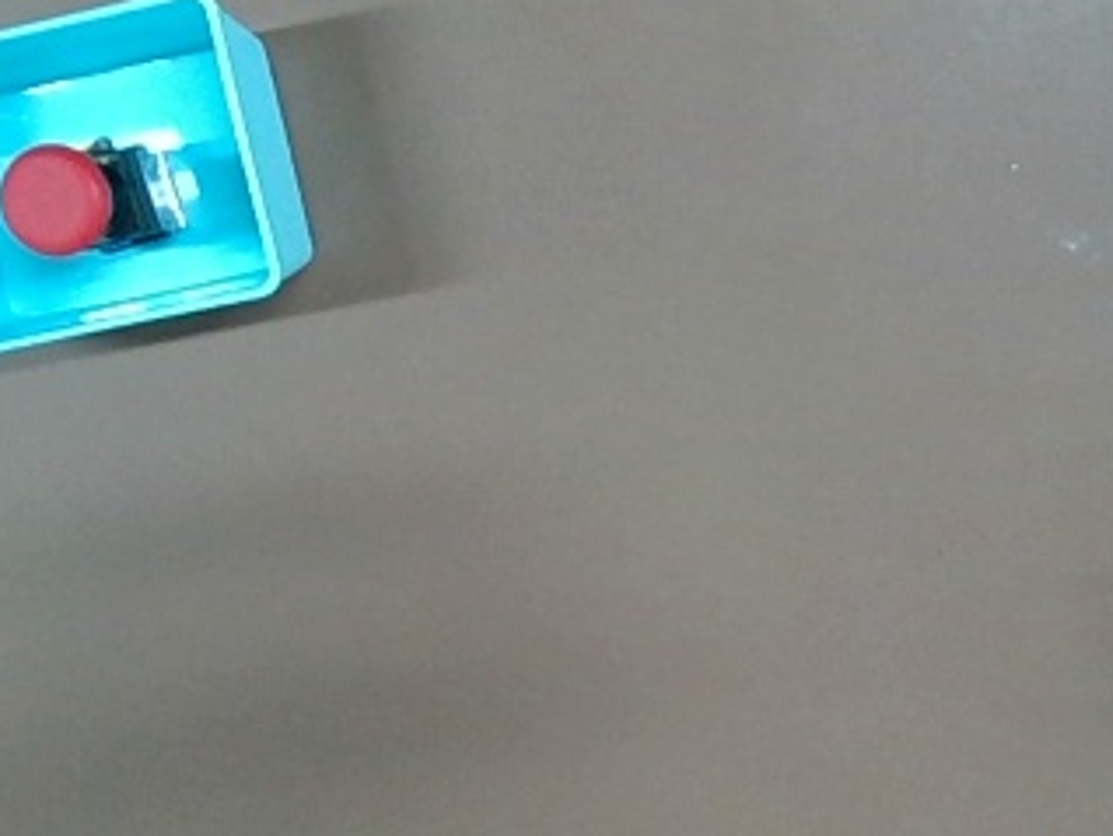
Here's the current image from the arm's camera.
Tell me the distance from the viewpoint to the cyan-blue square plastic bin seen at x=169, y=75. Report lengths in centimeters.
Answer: The range from the camera to the cyan-blue square plastic bin seen at x=169, y=75 is 53.3 cm.
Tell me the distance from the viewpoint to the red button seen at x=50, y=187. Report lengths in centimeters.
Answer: The range from the camera to the red button seen at x=50, y=187 is 46.6 cm.
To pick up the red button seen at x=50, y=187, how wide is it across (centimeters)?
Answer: To fit around the red button seen at x=50, y=187, the fingers should spread 3.7 cm.
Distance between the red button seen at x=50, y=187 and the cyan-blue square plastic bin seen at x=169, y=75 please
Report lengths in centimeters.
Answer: The red button seen at x=50, y=187 and the cyan-blue square plastic bin seen at x=169, y=75 sit about 8.8 cm from each other.
